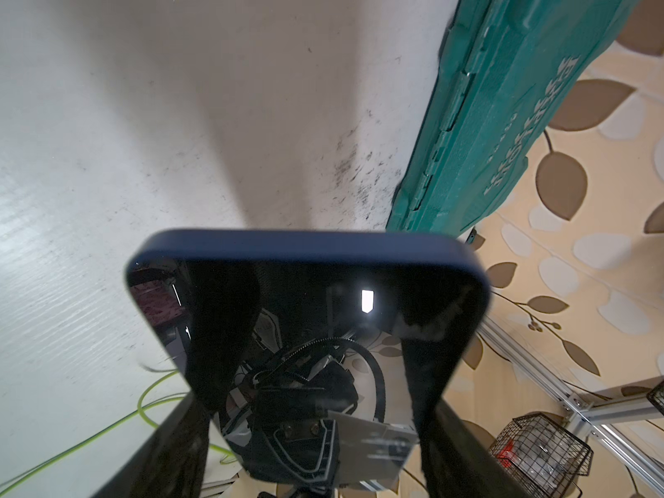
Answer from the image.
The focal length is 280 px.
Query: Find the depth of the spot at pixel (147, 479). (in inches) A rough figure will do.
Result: 2 inches
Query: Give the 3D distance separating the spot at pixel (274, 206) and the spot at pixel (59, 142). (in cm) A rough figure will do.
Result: 11 centimetres
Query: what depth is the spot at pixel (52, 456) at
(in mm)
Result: 188 millimetres
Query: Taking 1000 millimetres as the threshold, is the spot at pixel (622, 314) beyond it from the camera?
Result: No
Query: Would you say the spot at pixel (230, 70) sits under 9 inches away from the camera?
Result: Yes
